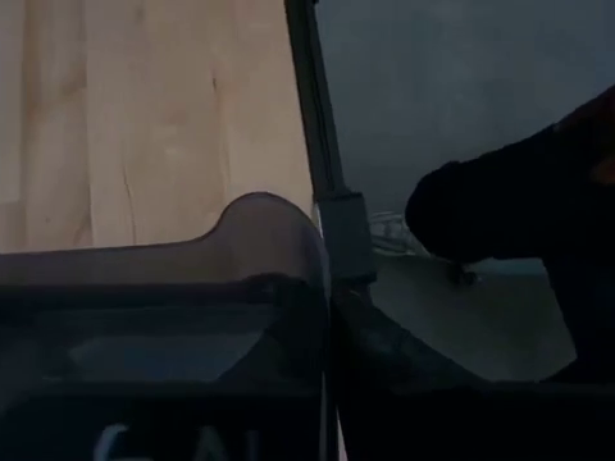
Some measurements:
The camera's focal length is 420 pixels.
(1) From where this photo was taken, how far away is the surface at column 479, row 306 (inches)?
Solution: The surface at column 479, row 306 sits about 40.5 inches away.
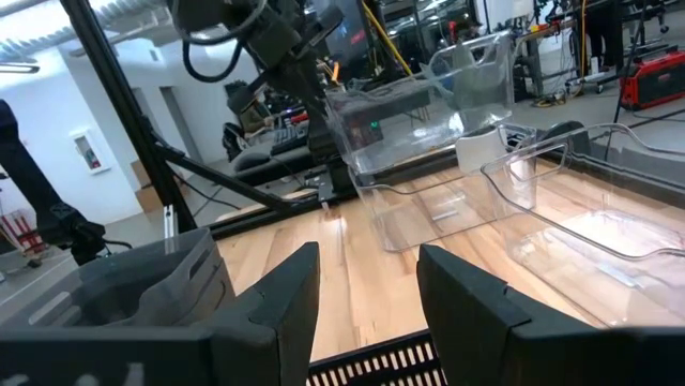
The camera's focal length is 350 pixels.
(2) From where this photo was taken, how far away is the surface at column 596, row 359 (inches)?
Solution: The surface at column 596, row 359 sits about 1.7 inches away.
